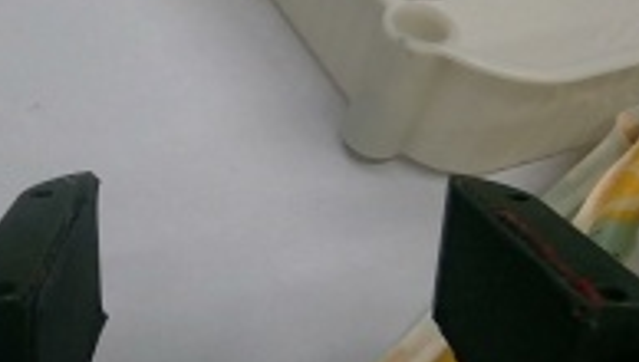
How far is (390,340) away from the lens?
152 mm

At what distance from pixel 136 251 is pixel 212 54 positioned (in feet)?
0.229

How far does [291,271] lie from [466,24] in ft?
0.376

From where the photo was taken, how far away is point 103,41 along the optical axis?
19.0 cm

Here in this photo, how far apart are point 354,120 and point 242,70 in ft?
0.123

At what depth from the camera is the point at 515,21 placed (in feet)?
0.791

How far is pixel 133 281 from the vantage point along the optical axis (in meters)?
0.144

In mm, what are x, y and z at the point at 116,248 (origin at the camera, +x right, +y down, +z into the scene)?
(-43, 14, 148)

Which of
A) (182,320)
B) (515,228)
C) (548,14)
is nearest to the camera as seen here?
(515,228)

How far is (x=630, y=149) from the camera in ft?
0.544

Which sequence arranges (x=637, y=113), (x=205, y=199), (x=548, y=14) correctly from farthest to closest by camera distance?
(x=548, y=14) → (x=637, y=113) → (x=205, y=199)

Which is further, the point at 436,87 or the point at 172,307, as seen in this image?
the point at 436,87

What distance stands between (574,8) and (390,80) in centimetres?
11.9

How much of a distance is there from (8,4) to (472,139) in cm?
12.9

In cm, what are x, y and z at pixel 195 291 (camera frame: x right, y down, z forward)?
(-2.6, 2.3, 14.7)

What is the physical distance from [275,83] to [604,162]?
0.082 metres

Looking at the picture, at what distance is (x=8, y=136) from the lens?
0.160 metres

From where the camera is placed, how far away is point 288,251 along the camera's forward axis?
0.160 meters

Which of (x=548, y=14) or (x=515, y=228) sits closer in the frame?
(x=515, y=228)

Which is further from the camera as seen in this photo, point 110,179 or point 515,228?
point 110,179

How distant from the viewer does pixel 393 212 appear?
0.175 meters

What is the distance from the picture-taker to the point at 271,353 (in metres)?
0.142

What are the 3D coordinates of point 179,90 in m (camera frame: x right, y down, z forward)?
(-0.037, -0.024, 0.184)
